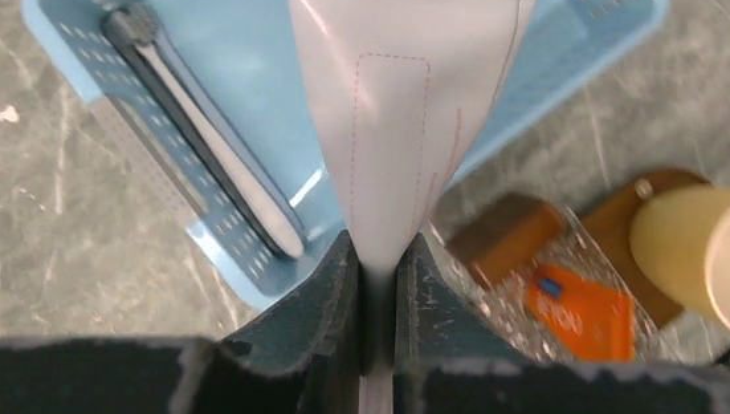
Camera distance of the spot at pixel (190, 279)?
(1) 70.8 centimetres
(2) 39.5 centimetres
2
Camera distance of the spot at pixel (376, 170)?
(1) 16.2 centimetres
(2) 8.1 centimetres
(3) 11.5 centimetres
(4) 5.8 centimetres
3
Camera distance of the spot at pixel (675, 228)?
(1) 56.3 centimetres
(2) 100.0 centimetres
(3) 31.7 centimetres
3
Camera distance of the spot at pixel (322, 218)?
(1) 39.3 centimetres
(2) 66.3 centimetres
1
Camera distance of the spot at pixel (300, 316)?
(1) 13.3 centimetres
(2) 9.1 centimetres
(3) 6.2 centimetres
2
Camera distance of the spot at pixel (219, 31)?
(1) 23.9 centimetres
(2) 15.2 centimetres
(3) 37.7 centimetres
3
